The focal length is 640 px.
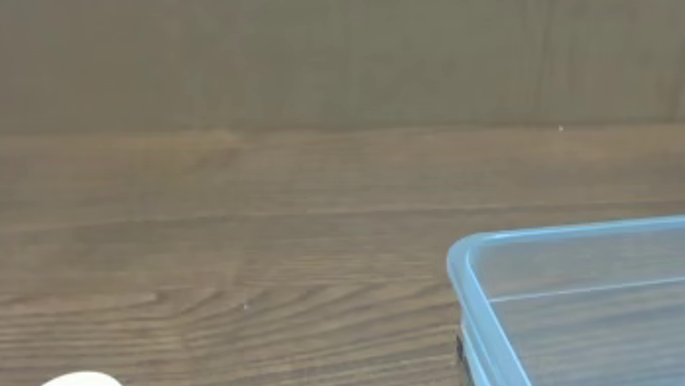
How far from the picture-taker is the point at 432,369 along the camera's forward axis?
0.338 meters

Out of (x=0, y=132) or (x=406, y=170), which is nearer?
(x=406, y=170)

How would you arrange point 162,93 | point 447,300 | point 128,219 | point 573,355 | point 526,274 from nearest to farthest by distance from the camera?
point 526,274 → point 573,355 → point 447,300 → point 128,219 → point 162,93

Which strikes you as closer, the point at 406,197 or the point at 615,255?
the point at 615,255

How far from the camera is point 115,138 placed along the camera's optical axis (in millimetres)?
597

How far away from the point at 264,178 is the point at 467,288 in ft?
1.009

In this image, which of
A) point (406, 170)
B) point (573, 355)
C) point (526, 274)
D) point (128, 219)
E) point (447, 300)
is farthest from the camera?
point (406, 170)

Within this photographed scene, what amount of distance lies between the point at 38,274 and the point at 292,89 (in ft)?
0.893

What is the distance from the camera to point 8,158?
56.4cm

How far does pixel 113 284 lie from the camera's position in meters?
0.405

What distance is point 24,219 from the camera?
0.476 meters

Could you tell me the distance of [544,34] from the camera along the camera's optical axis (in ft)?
1.898

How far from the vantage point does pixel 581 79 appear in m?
0.602

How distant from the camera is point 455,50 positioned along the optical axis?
0.581 meters

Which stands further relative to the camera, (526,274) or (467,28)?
(467,28)

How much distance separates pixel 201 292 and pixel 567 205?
0.924ft

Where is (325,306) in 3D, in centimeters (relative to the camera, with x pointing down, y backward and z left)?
(6.8, -38.5, 1.0)

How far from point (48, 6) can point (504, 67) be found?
399mm

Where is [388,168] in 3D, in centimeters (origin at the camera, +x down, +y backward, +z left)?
(-2.1, -54.4, -4.0)

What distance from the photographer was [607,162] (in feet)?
1.816

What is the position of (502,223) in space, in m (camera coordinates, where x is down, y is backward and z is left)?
(0.023, -0.466, -0.119)

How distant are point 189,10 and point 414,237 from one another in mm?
277

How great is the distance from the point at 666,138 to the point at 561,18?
0.507 ft
